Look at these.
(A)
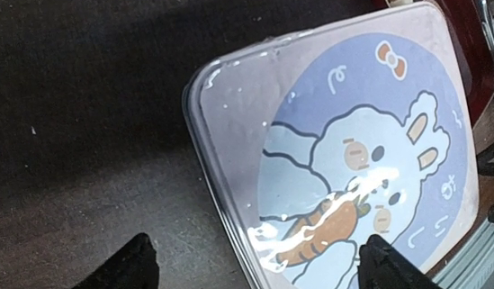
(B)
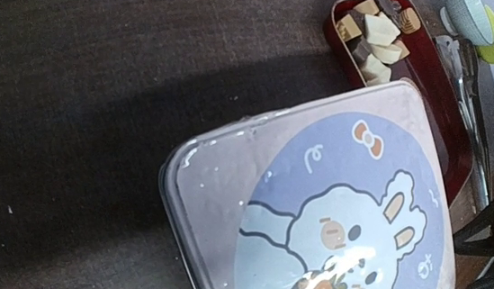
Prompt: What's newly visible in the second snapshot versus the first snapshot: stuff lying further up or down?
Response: up

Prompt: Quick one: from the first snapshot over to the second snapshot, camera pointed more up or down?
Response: up

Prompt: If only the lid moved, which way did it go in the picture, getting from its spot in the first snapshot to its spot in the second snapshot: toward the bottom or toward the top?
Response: toward the bottom

